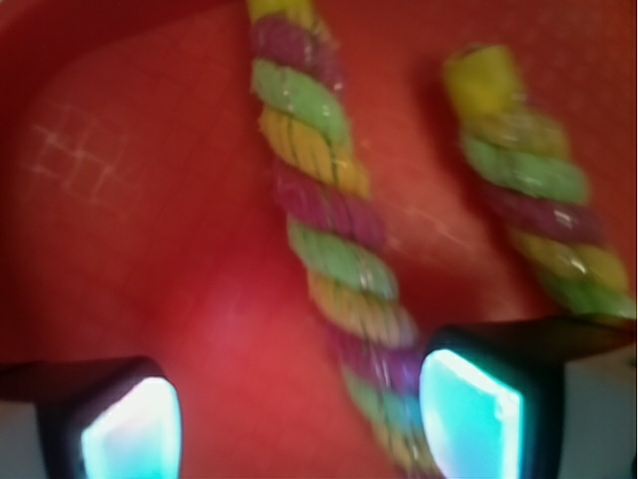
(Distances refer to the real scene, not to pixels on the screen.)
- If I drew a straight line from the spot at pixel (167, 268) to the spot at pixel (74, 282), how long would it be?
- ~2.5 centimeters
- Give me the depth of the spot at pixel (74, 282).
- I'd say 8.0 centimeters.
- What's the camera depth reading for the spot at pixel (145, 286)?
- 8.1 centimeters.
